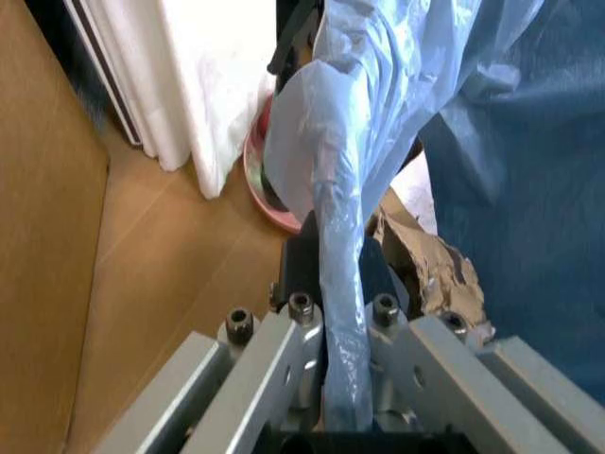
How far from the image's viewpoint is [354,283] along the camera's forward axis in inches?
3.71

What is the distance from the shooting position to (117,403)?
0.38 m

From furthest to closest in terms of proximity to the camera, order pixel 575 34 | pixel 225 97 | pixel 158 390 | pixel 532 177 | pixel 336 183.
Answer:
pixel 225 97 > pixel 532 177 > pixel 575 34 > pixel 336 183 > pixel 158 390

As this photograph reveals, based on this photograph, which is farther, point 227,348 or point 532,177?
point 532,177

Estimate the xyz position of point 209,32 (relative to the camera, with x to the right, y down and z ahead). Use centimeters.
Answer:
(-10.6, -16.9, 35.2)

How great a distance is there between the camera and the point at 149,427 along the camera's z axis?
0.06 metres

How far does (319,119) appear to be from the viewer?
0.11 metres

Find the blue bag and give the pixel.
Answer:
(340, 198)

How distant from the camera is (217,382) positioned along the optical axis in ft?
0.27

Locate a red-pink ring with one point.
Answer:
(257, 180)

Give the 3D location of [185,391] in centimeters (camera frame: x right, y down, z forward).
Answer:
(-2.7, 2.8, 7.1)

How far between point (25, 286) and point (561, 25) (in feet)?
1.47

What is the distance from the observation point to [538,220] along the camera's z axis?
0.19 meters

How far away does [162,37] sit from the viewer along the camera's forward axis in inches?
13.53

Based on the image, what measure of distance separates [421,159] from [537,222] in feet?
0.25

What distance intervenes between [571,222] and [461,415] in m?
0.17

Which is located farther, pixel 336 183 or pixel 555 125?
pixel 555 125

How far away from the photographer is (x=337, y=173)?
0.327 feet

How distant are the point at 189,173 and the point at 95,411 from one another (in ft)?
0.90
